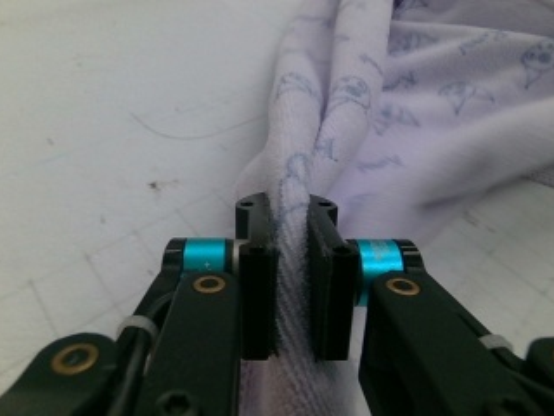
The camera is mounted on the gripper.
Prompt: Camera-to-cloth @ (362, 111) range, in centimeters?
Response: 16.6 centimetres

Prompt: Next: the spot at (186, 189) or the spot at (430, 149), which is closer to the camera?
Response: The spot at (186, 189)

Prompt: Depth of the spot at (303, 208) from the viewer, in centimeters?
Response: 10.0 centimetres

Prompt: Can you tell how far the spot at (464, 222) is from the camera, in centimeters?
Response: 18.0 centimetres

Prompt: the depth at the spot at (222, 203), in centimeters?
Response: 16.1 centimetres

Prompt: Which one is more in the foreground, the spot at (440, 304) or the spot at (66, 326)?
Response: The spot at (440, 304)

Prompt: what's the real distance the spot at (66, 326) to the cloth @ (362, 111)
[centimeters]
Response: 14.1 centimetres

